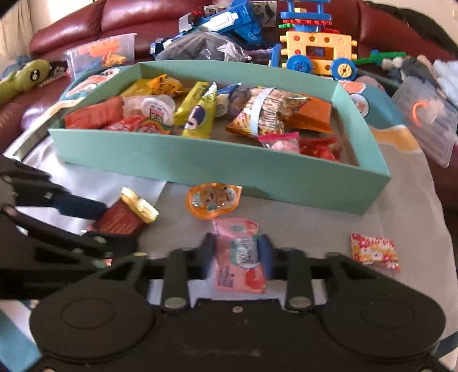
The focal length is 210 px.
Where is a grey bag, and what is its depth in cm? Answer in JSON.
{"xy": [203, 48], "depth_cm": 52.9}
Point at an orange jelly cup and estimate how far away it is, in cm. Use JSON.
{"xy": [213, 200], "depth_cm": 18.0}
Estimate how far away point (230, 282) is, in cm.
11.8
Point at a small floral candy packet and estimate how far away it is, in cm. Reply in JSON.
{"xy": [375, 251], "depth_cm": 15.4}
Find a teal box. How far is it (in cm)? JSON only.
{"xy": [258, 168], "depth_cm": 17.4}
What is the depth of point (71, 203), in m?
0.13
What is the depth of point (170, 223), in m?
0.18
